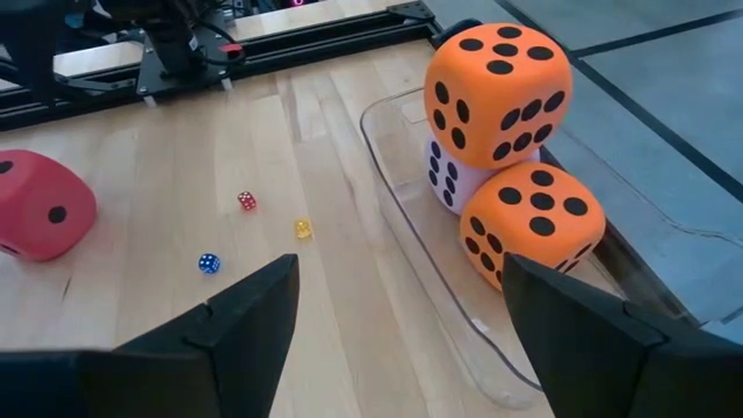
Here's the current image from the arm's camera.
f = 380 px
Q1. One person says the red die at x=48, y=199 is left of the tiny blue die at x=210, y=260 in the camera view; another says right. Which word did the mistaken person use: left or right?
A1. right

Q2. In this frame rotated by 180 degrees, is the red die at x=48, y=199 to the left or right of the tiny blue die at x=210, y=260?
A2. right

